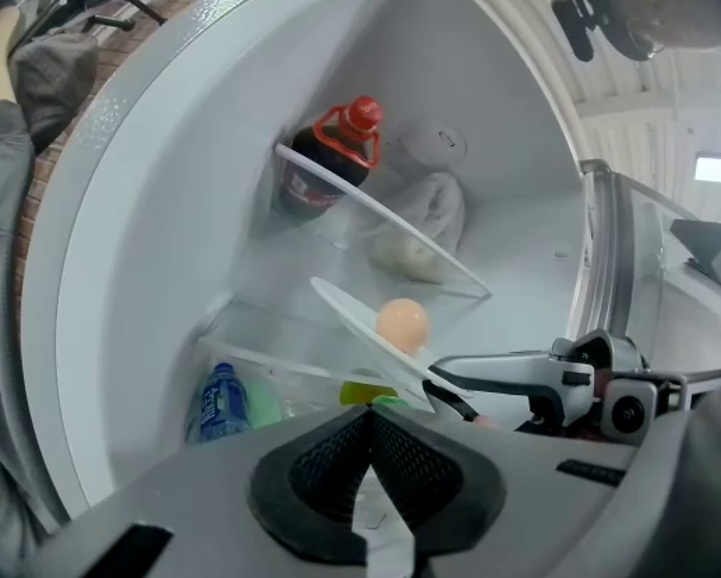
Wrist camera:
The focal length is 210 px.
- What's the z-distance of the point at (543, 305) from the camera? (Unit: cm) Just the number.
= 27.4
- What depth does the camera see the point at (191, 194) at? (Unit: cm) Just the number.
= 8.0
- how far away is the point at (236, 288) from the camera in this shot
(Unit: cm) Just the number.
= 40.9
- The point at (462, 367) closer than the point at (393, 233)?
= Yes
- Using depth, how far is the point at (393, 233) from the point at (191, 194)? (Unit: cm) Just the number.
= 39.5
